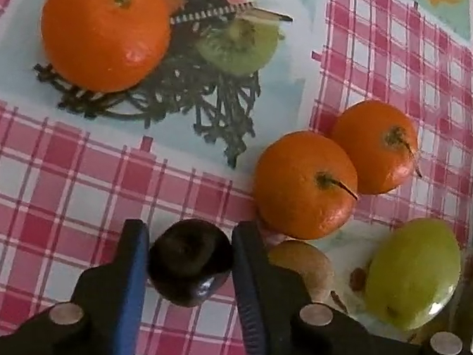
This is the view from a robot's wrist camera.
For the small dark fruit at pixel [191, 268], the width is 2.6 centimetres.
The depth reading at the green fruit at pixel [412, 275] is 13.7 centimetres.
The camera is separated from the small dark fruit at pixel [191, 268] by 11.8 centimetres.
